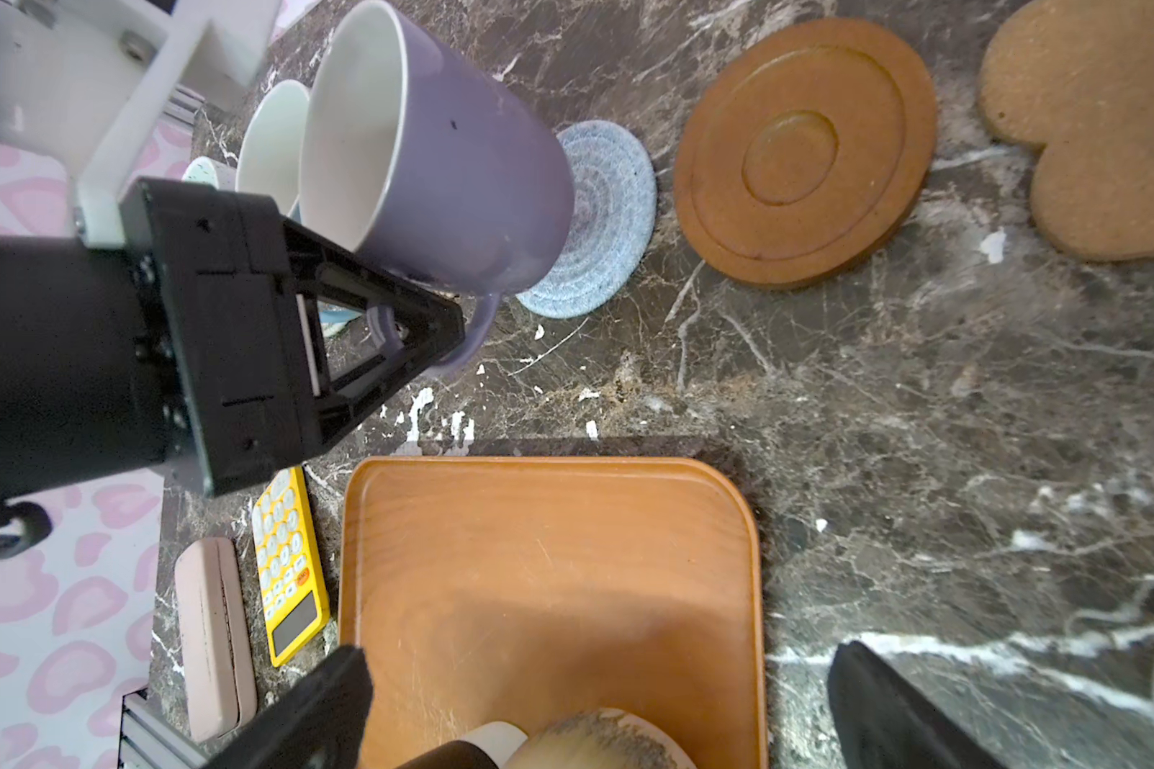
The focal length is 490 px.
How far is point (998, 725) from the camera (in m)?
0.171
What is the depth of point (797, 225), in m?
0.211
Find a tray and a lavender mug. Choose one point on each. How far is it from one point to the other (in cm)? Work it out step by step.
Tray: pixel (551, 560), depth ≈ 27.5 cm
Lavender mug: pixel (433, 164), depth ≈ 16.2 cm
Gap in the image plane ≈ 16.2 cm
Depth gap = 27.5 − 16.2 = 11.3 cm
Distance = √(gap in the image plane² + depth gap²) = √(16.2² + 11.3²) = 19.8 cm
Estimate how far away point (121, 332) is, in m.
0.111
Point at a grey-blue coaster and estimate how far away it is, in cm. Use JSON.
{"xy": [604, 216], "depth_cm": 27.0}
